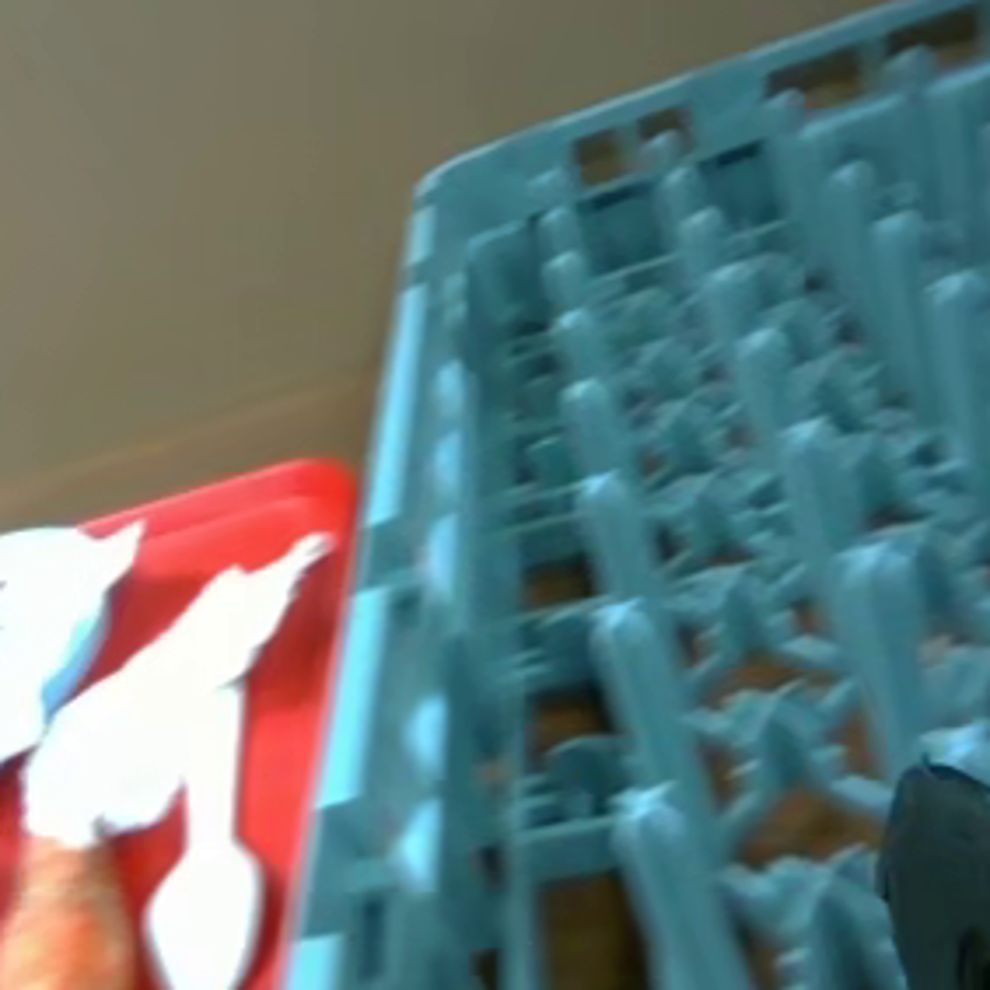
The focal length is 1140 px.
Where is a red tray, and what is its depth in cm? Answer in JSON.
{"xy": [229, 522], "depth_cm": 54.4}
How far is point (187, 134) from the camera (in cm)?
58.1
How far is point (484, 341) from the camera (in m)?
0.543
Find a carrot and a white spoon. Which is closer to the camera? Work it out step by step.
Carrot: at (57, 981), depth ≈ 29.6 cm
White spoon: at (204, 911), depth ≈ 33.0 cm
Depths: 29.6 < 33.0
Answer: carrot
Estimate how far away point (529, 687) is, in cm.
36.3
